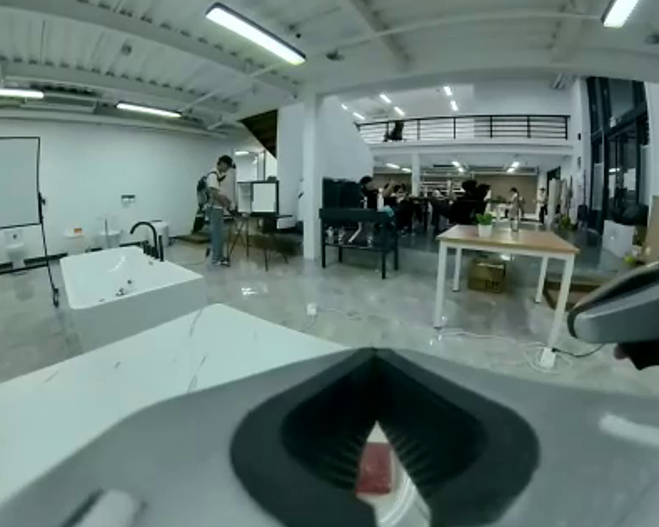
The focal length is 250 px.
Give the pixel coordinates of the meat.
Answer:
[372, 467]

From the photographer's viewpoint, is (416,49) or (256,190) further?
(256,190)

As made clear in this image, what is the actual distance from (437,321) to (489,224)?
89.9 cm

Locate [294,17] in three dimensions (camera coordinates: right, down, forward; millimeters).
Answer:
(-475, -2513, 1899)

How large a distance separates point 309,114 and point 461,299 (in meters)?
3.448

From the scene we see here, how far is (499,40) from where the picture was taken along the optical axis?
5.661 feet

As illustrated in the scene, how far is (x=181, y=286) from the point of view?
1.452 m

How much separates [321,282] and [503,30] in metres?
3.609

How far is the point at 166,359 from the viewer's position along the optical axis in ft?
1.569

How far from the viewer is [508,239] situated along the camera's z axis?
5.232ft

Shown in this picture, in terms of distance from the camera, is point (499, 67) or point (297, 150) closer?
point (499, 67)

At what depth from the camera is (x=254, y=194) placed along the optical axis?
342.0 centimetres

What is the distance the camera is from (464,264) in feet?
9.709

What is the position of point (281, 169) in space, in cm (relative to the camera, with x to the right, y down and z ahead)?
(-92.4, -170.7, 442.7)

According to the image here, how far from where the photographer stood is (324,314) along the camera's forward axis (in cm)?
234.1

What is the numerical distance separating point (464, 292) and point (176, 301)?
2.688m

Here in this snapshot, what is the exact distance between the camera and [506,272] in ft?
9.025

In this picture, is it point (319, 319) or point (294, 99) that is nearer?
point (319, 319)
